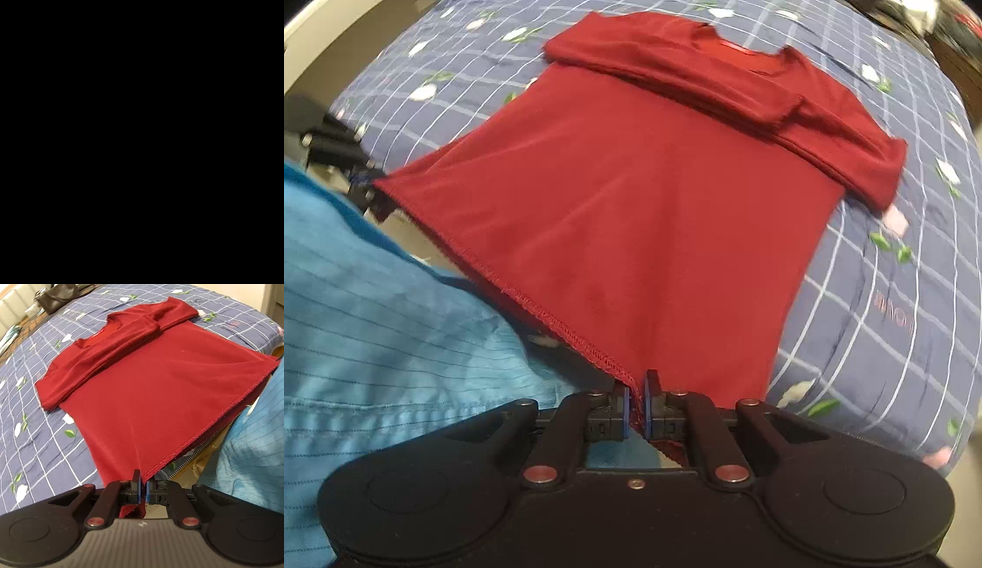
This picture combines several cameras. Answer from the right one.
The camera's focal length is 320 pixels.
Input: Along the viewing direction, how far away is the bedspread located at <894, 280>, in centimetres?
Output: 28.5 centimetres
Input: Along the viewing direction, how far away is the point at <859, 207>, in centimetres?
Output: 30.9 centimetres
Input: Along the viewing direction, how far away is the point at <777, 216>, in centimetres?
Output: 28.7 centimetres
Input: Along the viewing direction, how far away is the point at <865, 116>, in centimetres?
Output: 32.9 centimetres
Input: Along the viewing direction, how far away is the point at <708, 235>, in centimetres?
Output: 27.1 centimetres
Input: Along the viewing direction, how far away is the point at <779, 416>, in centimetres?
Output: 8.0 centimetres
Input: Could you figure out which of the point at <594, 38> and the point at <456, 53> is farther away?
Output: the point at <456, 53>
